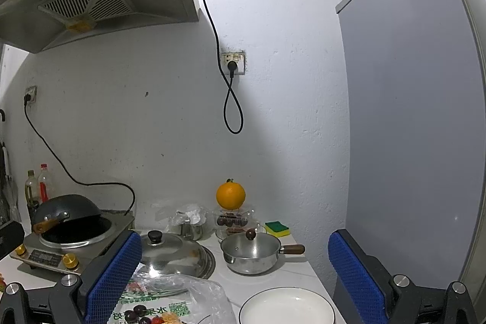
### Width of the whole orange located at 230,193 please. [centimeters] No need to be exact.
Around 9 cm.

### Q: distance between the white plate located at 281,319 and the small steel pot located at 243,258 in centimeters? No need to be exact.
Around 20 cm.

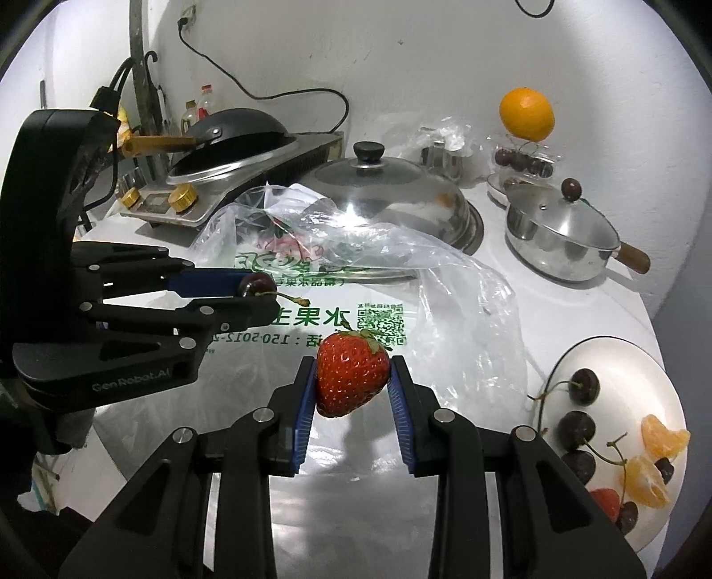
### Width of the strawberry located at 352,362 please. [centimeters] No need to be exact.
Around 3 cm.

### Q: distance between the whole orange located at 525,109 and the strawberry located at 352,362 in centimeters? No need to be exact.
Around 43 cm.

